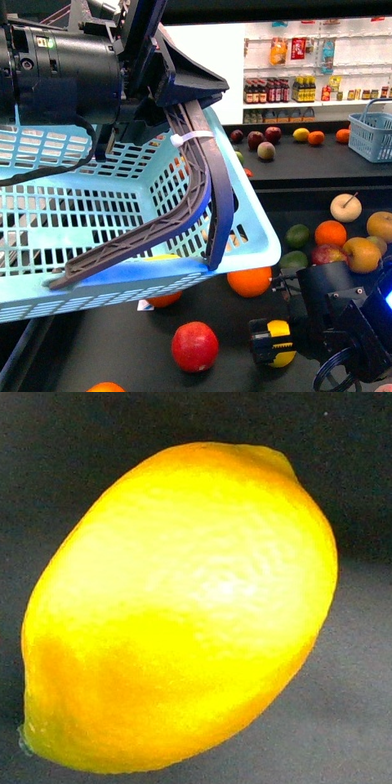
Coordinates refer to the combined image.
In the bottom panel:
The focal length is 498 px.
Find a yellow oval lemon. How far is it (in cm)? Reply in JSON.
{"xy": [184, 605], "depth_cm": 9.8}
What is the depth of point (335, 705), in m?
0.157
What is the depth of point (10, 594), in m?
0.174
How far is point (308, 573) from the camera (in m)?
0.105
